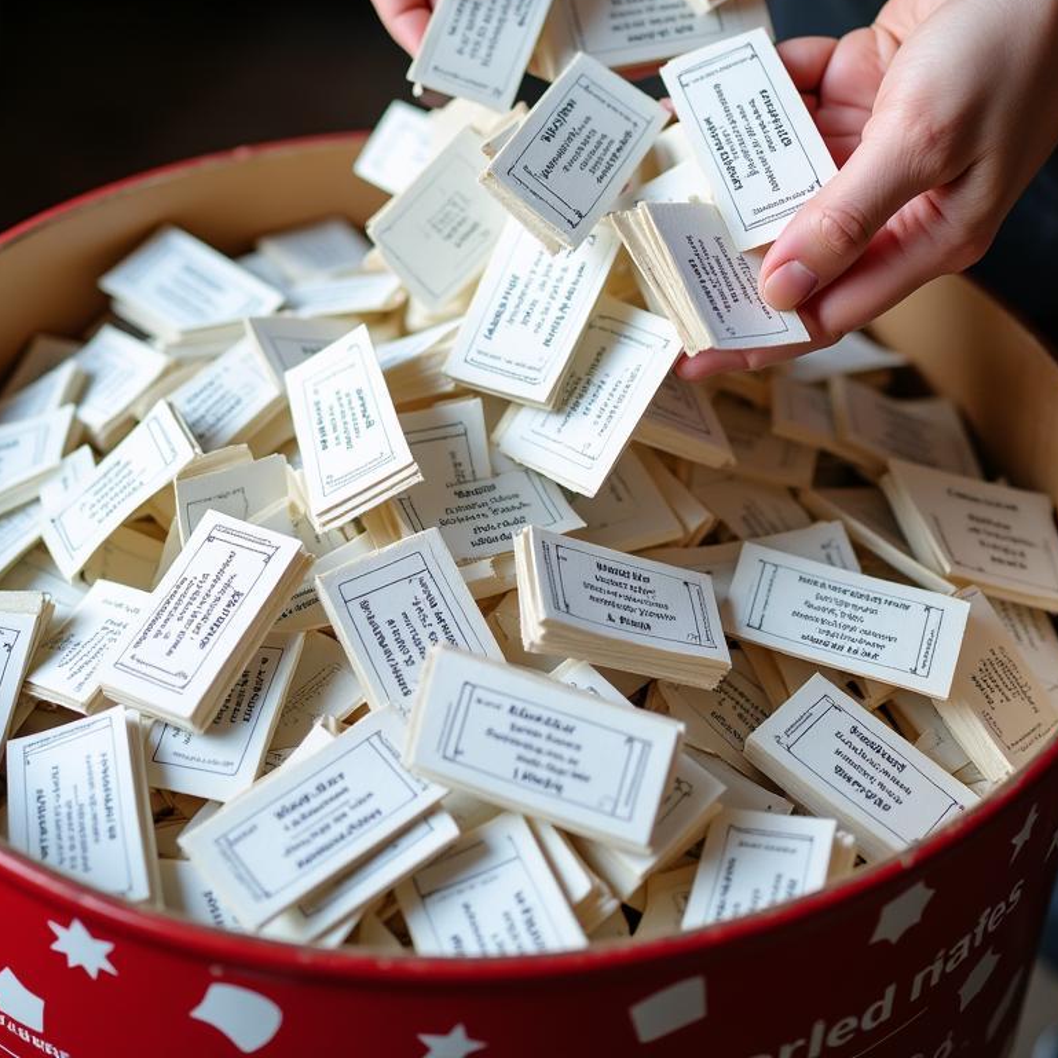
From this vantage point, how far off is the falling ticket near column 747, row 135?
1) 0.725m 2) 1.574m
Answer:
1) 0.725m
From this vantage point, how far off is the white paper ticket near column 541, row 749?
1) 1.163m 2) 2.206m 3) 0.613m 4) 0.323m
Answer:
3) 0.613m
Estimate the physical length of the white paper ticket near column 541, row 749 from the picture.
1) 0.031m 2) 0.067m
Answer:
2) 0.067m
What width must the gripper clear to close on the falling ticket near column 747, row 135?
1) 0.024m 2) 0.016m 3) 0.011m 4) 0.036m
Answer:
4) 0.036m
